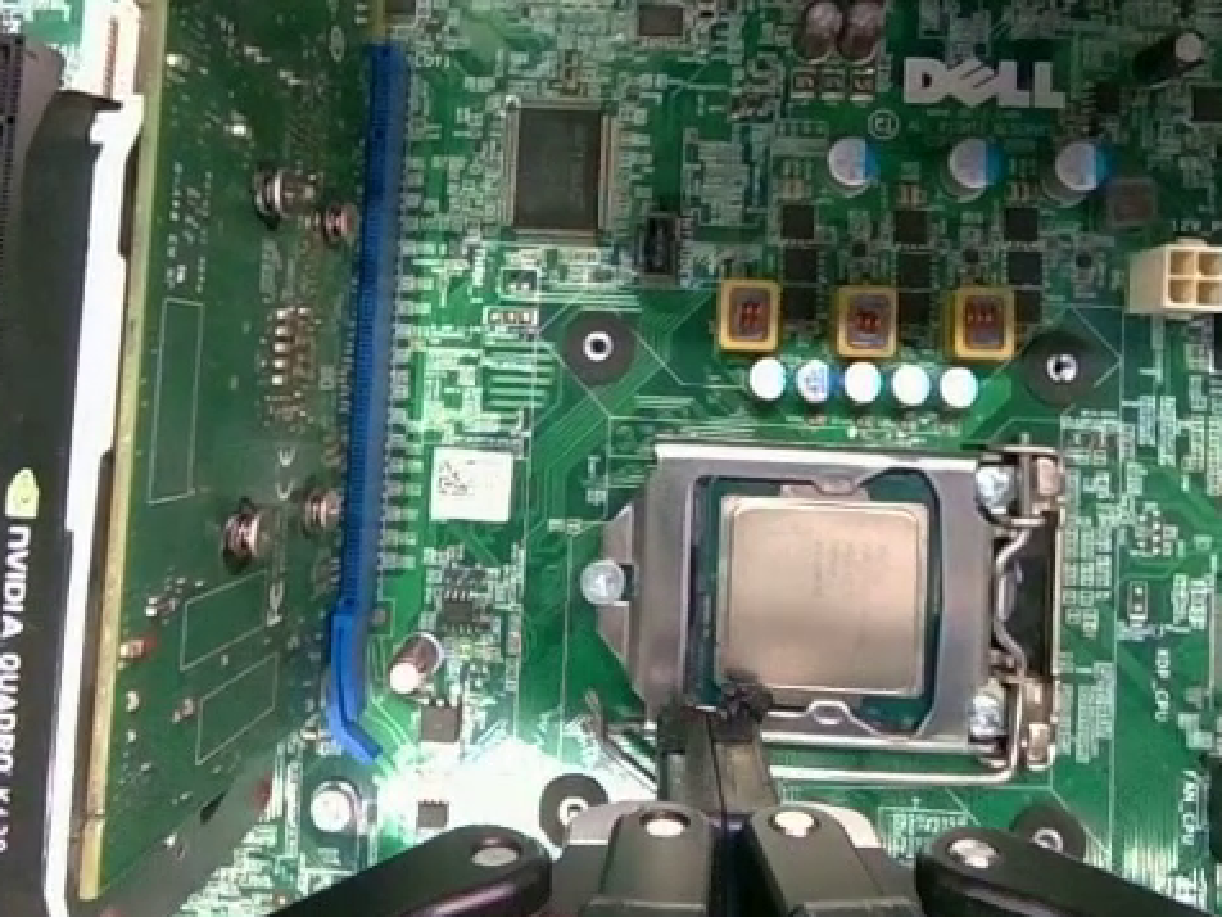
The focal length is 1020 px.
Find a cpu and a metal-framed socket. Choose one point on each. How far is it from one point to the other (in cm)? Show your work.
Cpu: at (825, 584), depth ≈ 15.8 cm
Metal-framed socket: at (1005, 597), depth ≈ 16.0 cm
Offset in the image plane ≈ 2.9 cm
Depth offset = 16.0 − 15.8 = 0.2 cm
Total distance = √(offset in the image plane² + depth offset²) = √(2.9² + 0.2²) = 2.9 cm
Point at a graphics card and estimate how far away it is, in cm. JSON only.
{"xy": [11, 471], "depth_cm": 9.9}
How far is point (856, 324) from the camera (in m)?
0.159
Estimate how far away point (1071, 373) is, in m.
0.164
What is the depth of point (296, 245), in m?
0.133
